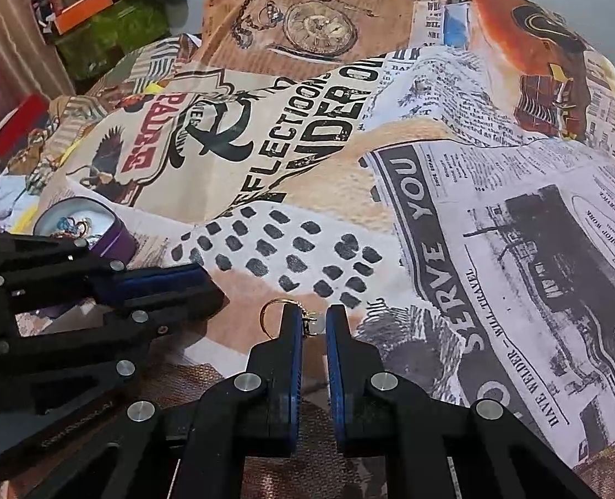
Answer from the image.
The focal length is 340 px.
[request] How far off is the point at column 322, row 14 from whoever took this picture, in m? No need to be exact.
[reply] 0.50 m
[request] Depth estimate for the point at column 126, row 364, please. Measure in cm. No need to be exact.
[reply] 11 cm
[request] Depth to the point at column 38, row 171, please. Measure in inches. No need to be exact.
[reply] 25 in
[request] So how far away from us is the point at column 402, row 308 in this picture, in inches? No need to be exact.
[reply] 6 in
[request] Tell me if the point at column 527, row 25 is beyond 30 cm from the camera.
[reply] yep
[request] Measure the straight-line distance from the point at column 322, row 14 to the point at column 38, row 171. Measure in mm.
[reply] 754 mm
